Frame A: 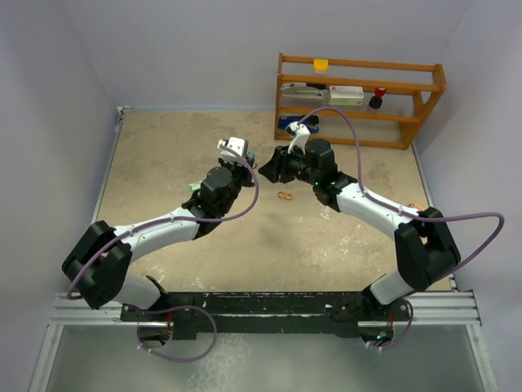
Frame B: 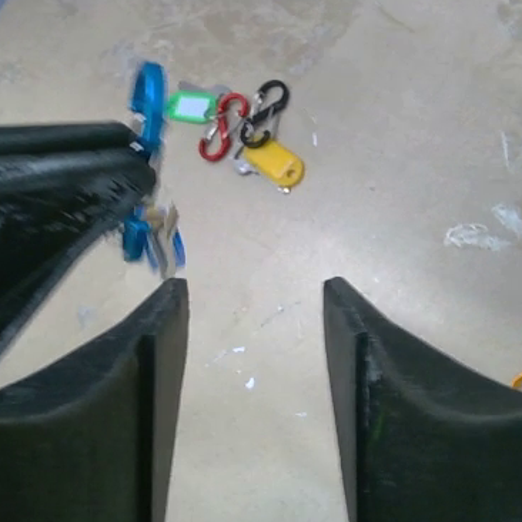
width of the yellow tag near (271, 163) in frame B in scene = 22 mm.
